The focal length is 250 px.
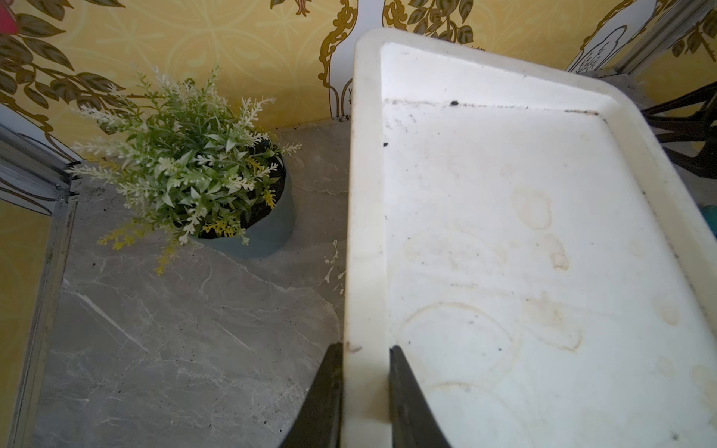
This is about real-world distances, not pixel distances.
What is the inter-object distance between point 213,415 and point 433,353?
30.2 centimetres

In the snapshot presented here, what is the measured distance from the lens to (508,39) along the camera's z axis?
45.1 centimetres

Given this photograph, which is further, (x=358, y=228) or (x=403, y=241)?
(x=403, y=241)

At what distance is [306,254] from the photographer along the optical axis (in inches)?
13.84

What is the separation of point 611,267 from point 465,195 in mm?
85

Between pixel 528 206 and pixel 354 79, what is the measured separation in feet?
0.377

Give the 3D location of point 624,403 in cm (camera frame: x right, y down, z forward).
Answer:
(11.6, 7.6, 11.0)

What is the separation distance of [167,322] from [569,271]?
0.402 meters

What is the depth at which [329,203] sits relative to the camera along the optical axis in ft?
1.264

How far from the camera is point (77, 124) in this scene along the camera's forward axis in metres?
0.366

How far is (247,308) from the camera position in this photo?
1.053 feet

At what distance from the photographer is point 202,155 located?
0.214m

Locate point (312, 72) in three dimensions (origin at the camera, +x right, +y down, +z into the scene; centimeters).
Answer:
(-7.9, -22.0, 40.5)

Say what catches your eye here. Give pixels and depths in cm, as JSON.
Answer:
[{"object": "pot", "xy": [267, 229], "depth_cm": 28.2}, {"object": "white cabinet", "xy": [504, 232], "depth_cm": 13.3}]

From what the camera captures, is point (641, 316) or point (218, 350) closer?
point (641, 316)

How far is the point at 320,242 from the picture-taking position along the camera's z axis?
359 mm

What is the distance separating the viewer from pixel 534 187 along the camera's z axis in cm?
14.6

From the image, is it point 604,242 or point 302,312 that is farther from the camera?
point 302,312
